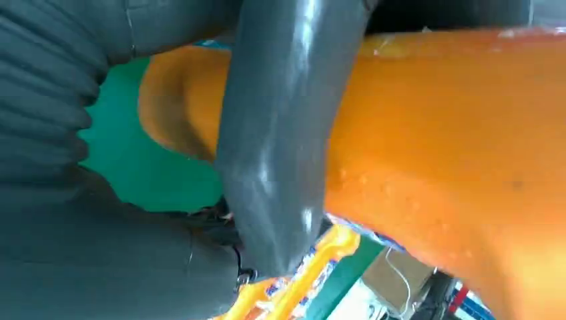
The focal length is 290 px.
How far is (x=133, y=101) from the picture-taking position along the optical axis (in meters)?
0.220

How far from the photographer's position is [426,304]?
0.679 m

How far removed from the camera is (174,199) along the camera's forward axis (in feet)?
0.921

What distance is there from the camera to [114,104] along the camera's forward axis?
0.212m

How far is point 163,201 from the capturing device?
274 millimetres

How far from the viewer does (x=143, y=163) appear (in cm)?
24.5

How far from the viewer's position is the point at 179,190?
0.280 metres

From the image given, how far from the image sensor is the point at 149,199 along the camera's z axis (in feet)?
0.864

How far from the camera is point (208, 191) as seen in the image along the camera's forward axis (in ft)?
0.993
